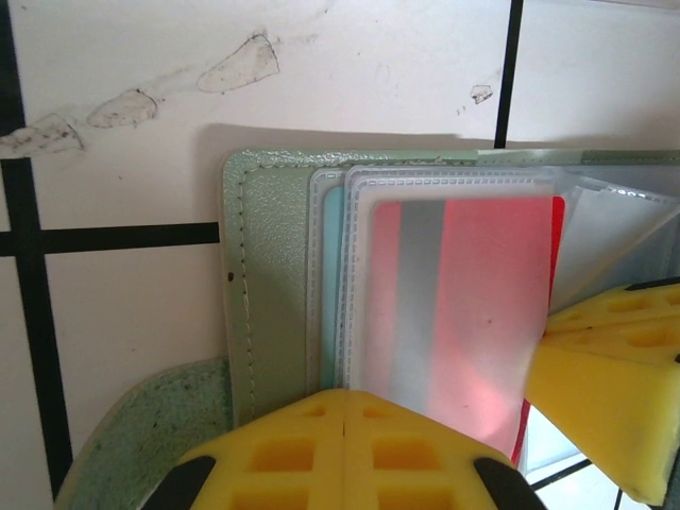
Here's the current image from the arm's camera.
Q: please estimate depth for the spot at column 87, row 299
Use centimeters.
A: Roughly 7.1 centimeters
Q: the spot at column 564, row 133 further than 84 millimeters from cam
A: Yes
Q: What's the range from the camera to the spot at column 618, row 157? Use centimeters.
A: Roughly 12.5 centimeters
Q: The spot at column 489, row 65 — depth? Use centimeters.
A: Roughly 9.8 centimeters
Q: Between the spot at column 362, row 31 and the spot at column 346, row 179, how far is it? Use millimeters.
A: Roughly 29 millimeters
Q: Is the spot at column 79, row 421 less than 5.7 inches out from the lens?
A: Yes
